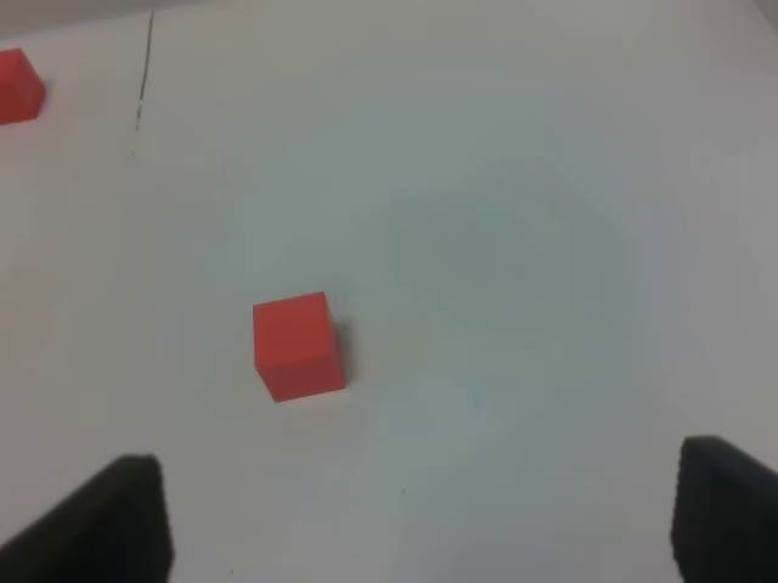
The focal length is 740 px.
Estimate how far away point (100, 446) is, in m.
0.396
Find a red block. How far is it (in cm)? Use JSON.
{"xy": [296, 337], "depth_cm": 37.5}
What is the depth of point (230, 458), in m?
0.387
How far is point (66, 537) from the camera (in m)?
0.091
